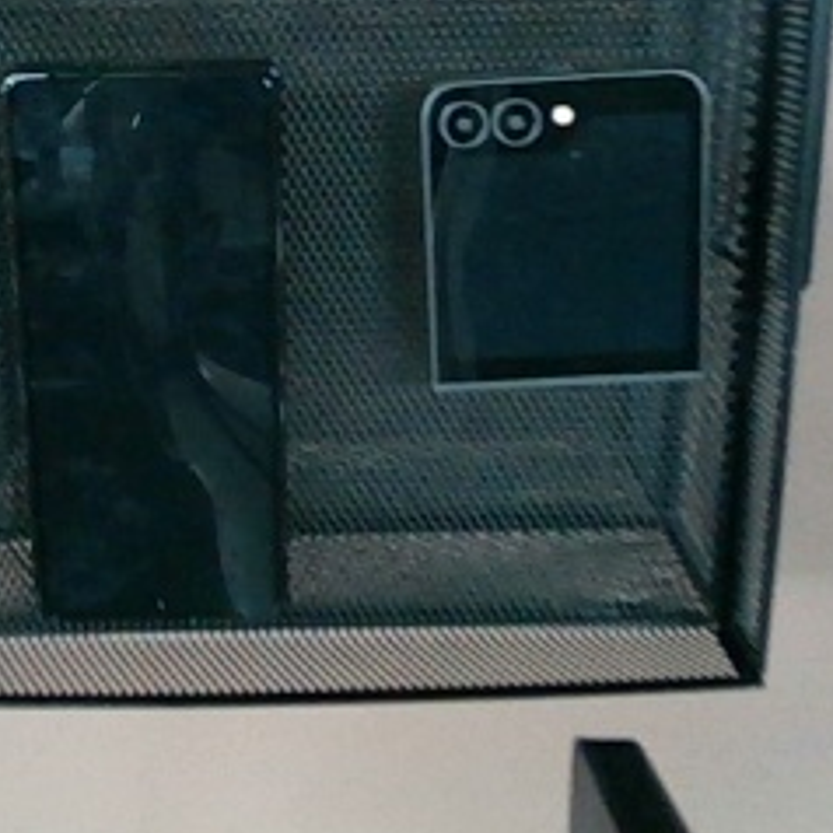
Is the flip phone neither right of the centre nor in the exact middle of the photo? No
Would pulling the flip phone to the left bring it closer to the centre of the photo? Yes
